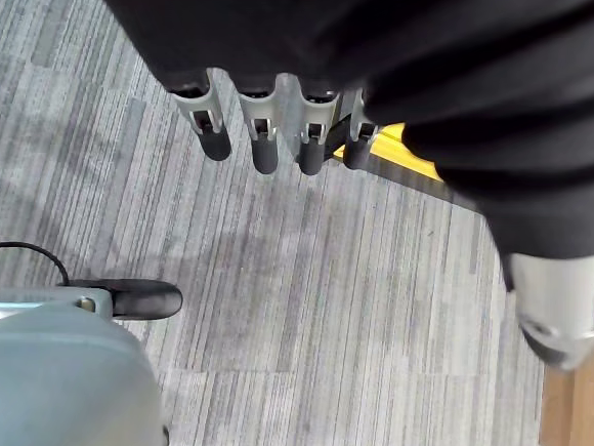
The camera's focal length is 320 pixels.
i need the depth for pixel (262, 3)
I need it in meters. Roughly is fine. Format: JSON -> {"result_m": 0.06}
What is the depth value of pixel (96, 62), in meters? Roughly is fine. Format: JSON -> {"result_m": 0.61}
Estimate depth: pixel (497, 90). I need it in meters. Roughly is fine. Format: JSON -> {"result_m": 0.06}
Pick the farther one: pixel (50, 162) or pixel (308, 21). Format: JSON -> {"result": "pixel (50, 162)"}
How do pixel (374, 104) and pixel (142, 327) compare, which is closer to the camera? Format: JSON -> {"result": "pixel (374, 104)"}
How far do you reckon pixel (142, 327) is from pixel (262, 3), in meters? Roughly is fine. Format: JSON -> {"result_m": 0.63}
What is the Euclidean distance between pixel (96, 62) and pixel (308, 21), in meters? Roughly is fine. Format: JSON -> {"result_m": 0.71}
